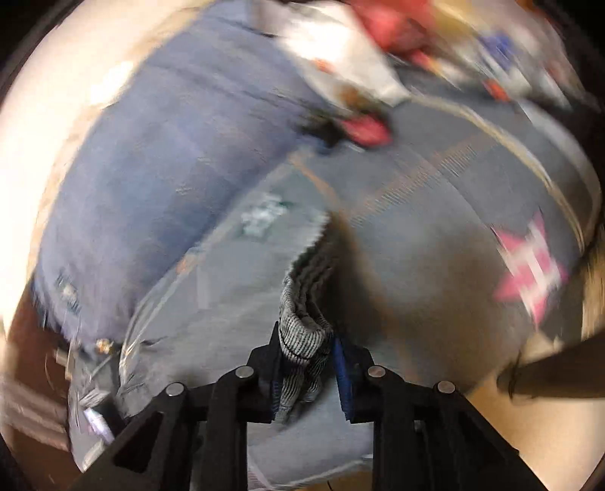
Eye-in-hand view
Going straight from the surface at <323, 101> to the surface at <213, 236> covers 38 cm.
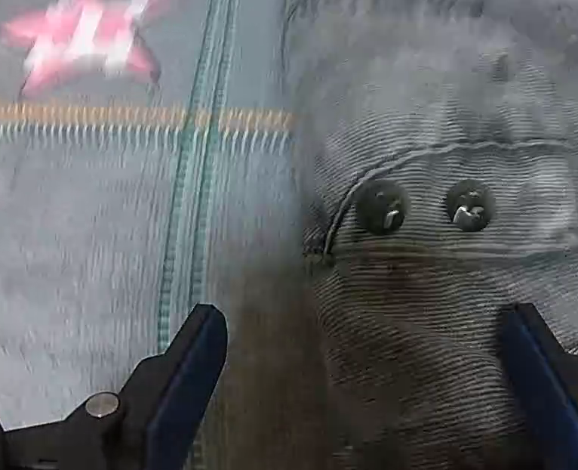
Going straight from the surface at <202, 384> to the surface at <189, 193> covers 9 cm.
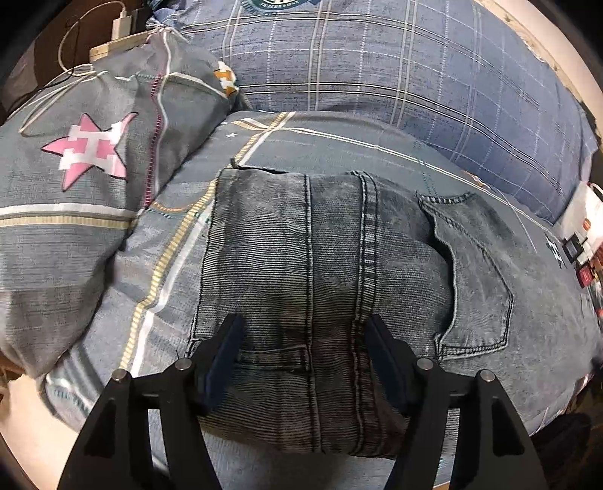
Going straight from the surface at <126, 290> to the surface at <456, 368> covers 23 cm.
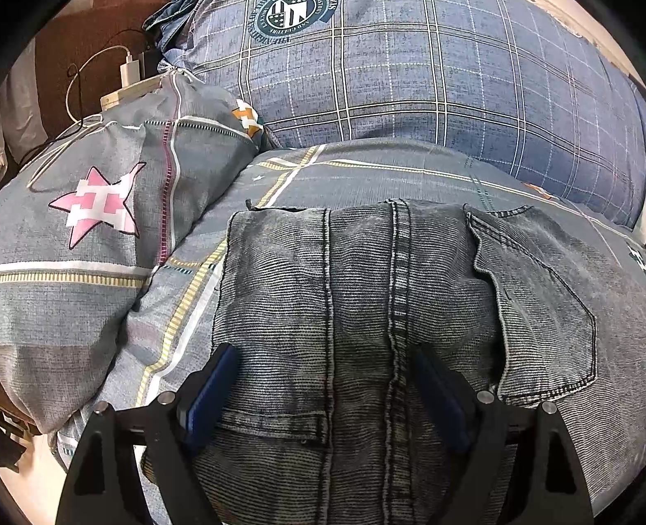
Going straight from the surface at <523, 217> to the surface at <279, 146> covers 38 cm.
